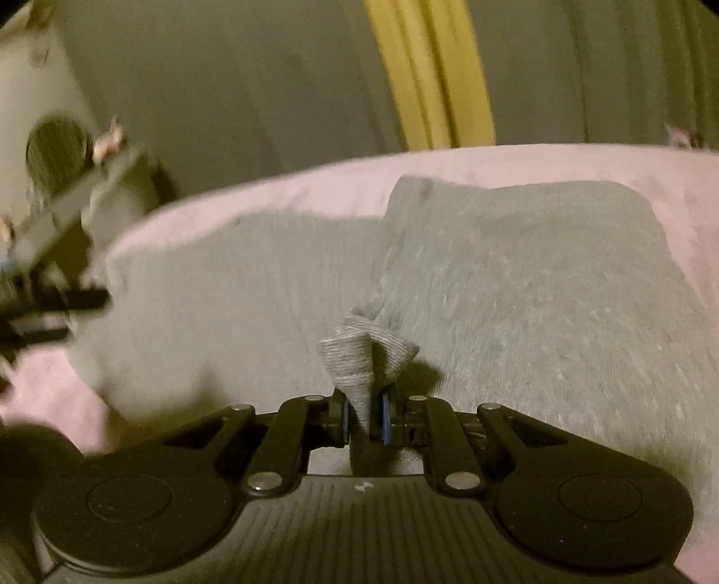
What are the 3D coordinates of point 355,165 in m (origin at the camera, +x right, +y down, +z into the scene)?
(-0.012, -0.213, 0.481)

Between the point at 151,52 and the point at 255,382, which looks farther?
the point at 151,52

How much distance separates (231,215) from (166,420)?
1.152ft

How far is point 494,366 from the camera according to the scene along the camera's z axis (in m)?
0.19

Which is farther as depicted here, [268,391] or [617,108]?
[617,108]

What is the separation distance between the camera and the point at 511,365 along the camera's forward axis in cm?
18.3

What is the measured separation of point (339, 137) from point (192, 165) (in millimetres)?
737

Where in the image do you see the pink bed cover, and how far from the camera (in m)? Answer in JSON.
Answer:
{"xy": [561, 161], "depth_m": 0.342}

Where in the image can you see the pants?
(516,277)

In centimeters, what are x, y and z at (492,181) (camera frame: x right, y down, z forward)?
(14.5, -14.1, 34.3)

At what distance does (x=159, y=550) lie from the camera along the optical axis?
0.03 metres

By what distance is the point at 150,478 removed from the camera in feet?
0.17

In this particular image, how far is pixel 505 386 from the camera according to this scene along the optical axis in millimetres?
175

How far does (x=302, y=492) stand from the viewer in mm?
55

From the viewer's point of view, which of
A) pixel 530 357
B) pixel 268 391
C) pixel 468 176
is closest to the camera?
pixel 530 357

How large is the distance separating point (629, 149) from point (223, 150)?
140.0cm

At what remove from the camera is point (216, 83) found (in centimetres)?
101.7

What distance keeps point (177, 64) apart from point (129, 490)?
1568 millimetres

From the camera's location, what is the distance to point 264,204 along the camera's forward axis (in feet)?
1.51
